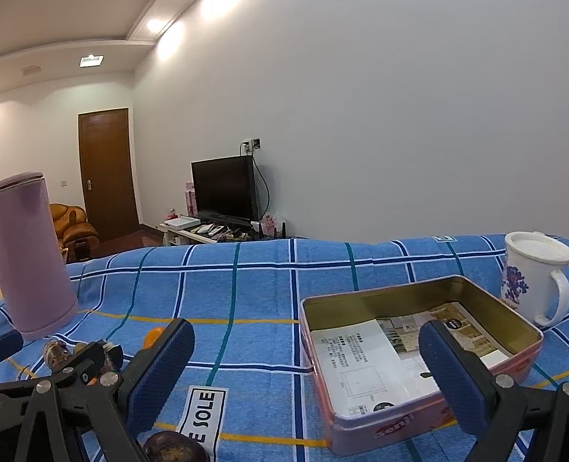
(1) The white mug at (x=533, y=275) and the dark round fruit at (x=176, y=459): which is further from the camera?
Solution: white mug
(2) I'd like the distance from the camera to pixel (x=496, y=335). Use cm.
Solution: 20.6
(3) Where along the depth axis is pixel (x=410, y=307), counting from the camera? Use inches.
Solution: 11.1
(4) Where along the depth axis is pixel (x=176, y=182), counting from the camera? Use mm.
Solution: 2837
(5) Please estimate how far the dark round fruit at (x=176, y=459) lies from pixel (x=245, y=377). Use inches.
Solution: 4.3
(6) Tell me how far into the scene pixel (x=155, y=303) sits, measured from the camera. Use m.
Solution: 0.335
